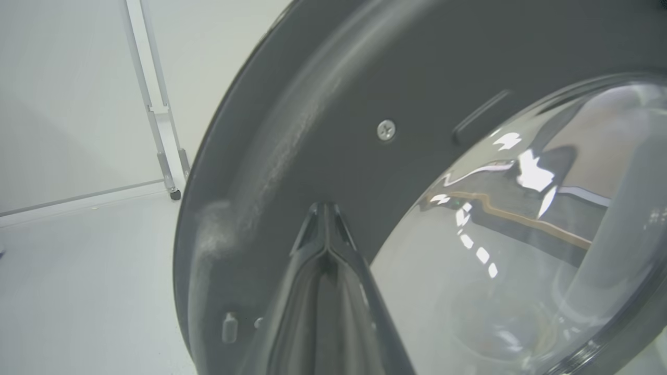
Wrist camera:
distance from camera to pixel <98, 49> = 0.597 metres
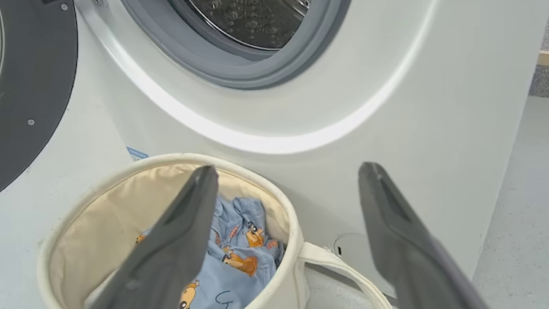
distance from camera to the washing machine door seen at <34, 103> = 0.459 metres
